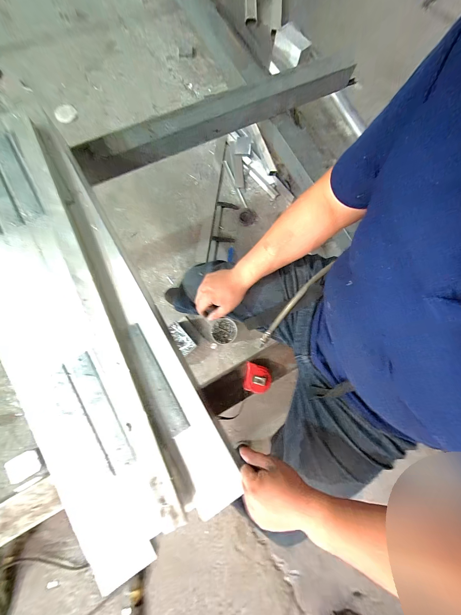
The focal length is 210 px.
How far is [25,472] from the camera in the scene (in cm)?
82.3

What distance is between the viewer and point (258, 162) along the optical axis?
1.188m

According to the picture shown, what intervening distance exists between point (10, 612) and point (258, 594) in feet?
3.101

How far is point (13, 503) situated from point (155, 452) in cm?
39.4

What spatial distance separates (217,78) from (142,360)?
2.133m

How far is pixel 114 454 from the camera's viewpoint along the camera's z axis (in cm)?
40.2

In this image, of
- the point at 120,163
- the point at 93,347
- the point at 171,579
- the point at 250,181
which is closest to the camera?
the point at 93,347

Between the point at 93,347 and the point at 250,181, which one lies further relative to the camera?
the point at 250,181

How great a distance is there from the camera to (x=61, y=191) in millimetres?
466

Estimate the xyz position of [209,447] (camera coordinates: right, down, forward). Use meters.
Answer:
(-0.043, 0.289, 0.425)

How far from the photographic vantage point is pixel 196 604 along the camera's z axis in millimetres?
819

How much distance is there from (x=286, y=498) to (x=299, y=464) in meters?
0.148

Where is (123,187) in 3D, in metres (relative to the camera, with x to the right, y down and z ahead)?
(-0.549, -0.615, 1.058)

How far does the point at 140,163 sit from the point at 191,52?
141.4cm

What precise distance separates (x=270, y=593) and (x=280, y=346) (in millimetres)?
1095

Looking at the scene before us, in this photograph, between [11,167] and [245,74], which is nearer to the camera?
[11,167]

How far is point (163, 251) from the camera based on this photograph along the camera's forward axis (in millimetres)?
1056

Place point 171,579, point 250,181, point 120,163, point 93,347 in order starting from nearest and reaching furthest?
1. point 93,347
2. point 120,163
3. point 171,579
4. point 250,181

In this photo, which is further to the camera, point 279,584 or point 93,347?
point 279,584

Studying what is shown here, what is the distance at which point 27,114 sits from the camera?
50.2cm

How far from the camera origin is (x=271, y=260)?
1.366 feet

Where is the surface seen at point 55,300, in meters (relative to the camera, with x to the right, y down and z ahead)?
(-0.380, -0.014, 0.446)

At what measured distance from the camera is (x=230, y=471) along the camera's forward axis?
0.416 metres
